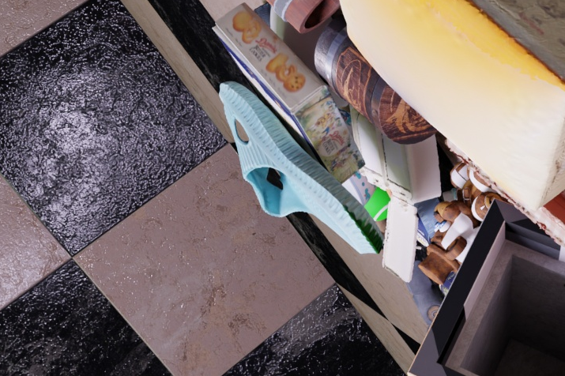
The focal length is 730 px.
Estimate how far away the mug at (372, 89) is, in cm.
59.7
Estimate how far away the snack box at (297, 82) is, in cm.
71.3
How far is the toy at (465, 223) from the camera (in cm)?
65.2
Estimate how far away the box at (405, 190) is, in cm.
75.6
